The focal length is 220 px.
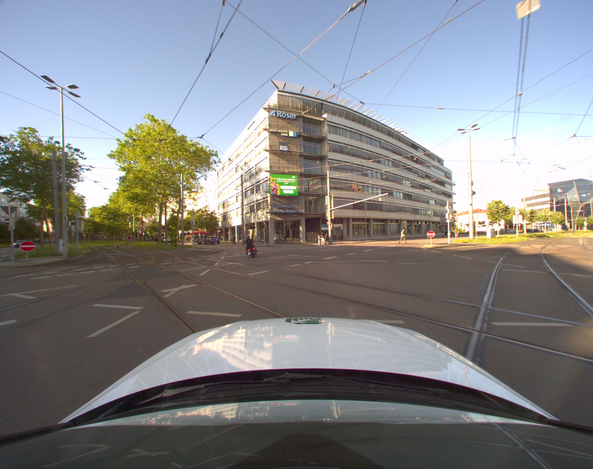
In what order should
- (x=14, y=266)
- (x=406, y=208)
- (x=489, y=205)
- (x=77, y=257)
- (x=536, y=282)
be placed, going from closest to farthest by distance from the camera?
1. (x=536, y=282)
2. (x=14, y=266)
3. (x=77, y=257)
4. (x=489, y=205)
5. (x=406, y=208)

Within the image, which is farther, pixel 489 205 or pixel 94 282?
pixel 489 205

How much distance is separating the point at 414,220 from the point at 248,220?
4076 centimetres

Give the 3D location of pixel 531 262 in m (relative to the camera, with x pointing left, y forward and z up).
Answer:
(-9.81, 9.43, -1.23)

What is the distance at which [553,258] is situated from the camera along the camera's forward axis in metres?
10.3

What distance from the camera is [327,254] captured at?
50.0 ft

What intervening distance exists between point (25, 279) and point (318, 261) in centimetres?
1155

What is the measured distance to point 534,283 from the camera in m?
5.84

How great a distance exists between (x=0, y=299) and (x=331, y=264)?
10.0m

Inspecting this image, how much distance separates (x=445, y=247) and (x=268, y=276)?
18093 mm

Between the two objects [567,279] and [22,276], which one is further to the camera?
[22,276]

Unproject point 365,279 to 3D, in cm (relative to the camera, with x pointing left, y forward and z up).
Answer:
(-201, 686, -140)

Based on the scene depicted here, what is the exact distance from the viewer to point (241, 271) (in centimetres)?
893

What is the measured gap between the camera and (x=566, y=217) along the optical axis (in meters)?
72.6

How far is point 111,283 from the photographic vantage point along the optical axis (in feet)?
23.2

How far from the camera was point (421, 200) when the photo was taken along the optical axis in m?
57.6

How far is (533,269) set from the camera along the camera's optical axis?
776cm

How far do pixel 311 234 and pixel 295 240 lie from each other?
333 cm

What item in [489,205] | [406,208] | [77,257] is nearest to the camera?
[77,257]

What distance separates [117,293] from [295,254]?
10775 mm

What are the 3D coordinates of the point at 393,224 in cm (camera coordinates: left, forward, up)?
(-2110, 5037, 188)

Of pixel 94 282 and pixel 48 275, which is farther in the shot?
pixel 48 275

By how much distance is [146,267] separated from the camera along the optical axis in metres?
10.7
